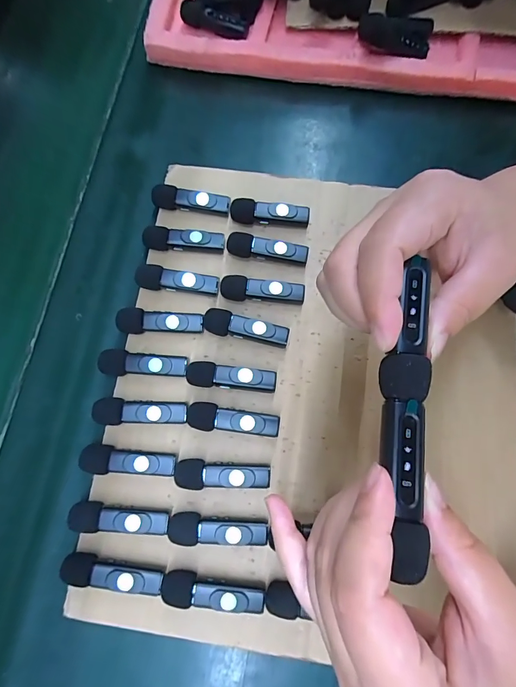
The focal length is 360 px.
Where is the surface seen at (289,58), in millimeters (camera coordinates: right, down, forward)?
(28, -257, 328)

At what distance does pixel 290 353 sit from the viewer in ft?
0.920

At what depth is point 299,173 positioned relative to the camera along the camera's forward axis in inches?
12.69

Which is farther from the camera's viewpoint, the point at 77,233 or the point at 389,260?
the point at 77,233

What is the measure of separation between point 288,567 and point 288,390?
123 millimetres

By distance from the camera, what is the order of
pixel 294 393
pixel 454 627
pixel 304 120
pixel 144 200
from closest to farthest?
pixel 454 627 → pixel 294 393 → pixel 144 200 → pixel 304 120

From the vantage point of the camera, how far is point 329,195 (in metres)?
0.316

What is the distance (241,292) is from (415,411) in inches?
6.72

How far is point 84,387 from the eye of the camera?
0.279 meters

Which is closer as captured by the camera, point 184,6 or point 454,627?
point 454,627

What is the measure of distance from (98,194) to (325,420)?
271 mm

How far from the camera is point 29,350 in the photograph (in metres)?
0.295

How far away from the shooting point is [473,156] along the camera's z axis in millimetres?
320

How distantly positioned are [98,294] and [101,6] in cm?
40.6

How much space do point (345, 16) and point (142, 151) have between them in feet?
0.741

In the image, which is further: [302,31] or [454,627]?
[302,31]

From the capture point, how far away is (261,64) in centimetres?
33.5

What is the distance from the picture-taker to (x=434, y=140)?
0.326 meters

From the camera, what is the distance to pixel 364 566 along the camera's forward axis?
0.386ft

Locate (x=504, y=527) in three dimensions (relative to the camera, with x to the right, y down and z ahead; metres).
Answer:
(0.168, 0.125, 0.247)

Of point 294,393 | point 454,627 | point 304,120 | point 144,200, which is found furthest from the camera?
point 304,120

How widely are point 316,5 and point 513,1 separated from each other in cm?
18.2

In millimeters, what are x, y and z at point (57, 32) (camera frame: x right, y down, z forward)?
(-259, -402, 471)
